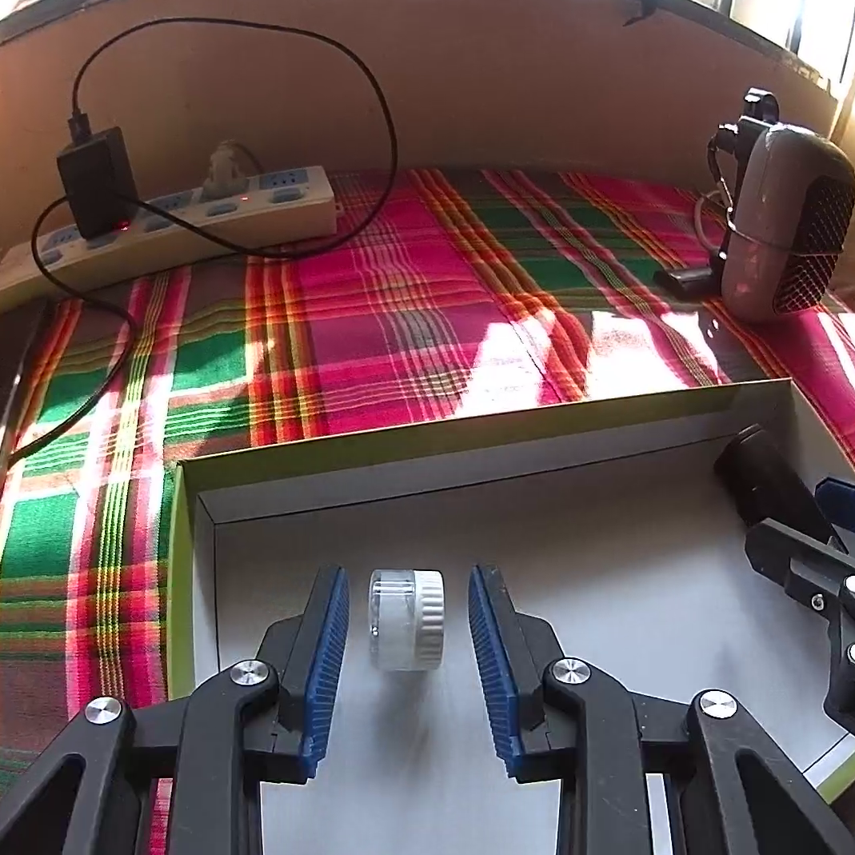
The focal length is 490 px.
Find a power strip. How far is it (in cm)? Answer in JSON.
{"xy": [167, 233], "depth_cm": 25.3}
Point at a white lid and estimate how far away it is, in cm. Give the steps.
Location: (407, 619)
Opposite edges: (369, 620), (444, 620)
Size in the image = 444 - 369 = 75 px
Physical size: about 1.8 cm
Depth = focal length * physical size / size in the image = 490 * 1.8 / 75 = 11.8 cm
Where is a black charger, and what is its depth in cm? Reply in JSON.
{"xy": [95, 185], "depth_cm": 23.2}
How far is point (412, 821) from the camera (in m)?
0.104
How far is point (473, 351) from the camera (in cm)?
21.7
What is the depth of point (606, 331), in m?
0.228
